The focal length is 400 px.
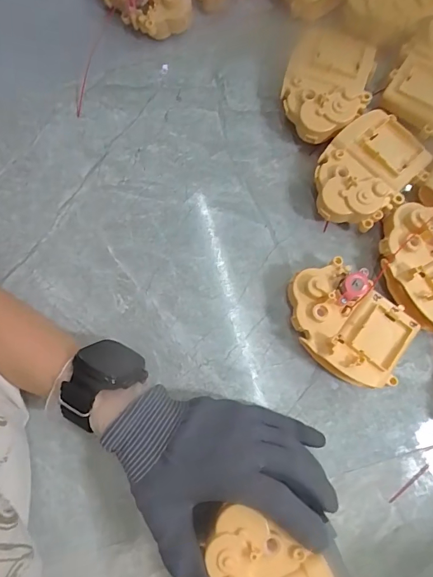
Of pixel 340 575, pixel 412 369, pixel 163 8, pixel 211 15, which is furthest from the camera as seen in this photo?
pixel 211 15

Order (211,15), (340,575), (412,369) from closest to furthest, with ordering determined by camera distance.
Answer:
(340,575), (412,369), (211,15)

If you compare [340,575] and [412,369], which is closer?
[340,575]

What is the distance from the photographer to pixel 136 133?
0.37 meters

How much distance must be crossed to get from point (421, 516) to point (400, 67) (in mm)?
367

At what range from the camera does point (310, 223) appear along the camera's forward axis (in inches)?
13.69

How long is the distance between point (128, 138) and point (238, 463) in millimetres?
289

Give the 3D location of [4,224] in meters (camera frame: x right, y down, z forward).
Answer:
(-0.186, -0.056, 0.349)

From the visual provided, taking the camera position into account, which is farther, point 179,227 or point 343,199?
point 179,227

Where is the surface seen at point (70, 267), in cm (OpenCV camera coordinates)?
(-12.5, -1.8, 34.2)

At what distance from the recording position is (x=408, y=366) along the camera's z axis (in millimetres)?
323

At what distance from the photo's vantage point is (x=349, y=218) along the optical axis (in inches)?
12.73

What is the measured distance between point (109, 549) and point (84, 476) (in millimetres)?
55

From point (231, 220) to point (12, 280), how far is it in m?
0.20

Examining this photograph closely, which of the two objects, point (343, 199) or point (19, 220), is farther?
point (19, 220)

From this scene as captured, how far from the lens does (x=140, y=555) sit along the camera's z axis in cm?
29.5

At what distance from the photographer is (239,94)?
37.7 cm

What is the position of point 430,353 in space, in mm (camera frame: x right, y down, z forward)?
(175, 53, 325)

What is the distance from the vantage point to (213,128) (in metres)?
0.37

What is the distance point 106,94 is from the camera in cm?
38.0

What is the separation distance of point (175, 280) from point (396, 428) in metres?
0.21

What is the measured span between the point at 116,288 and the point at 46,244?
74 millimetres

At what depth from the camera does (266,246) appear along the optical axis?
0.34 meters
